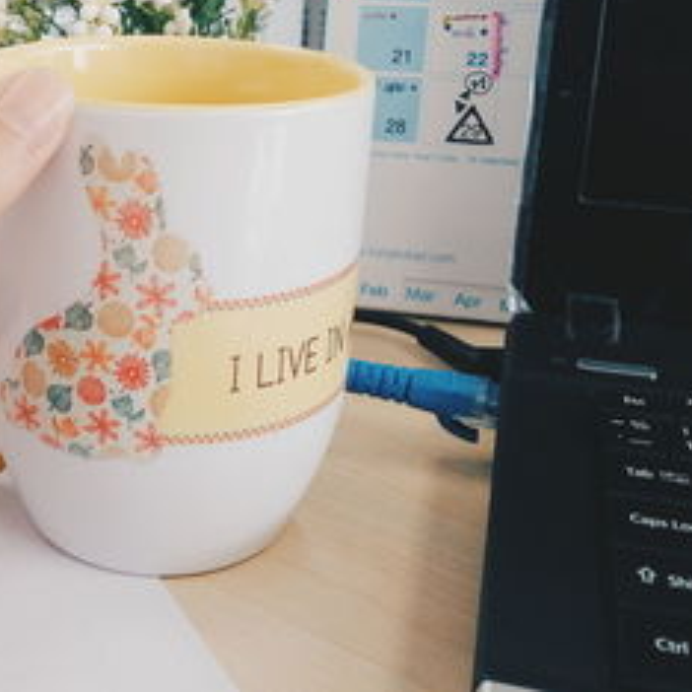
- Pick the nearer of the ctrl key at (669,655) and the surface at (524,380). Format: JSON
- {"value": "ctrl key at (669,655)"}
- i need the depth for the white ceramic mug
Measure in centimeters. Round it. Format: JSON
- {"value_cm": 30}
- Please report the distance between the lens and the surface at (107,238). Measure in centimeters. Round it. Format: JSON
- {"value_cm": 30}
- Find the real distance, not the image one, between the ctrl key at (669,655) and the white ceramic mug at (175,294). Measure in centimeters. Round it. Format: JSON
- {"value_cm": 11}
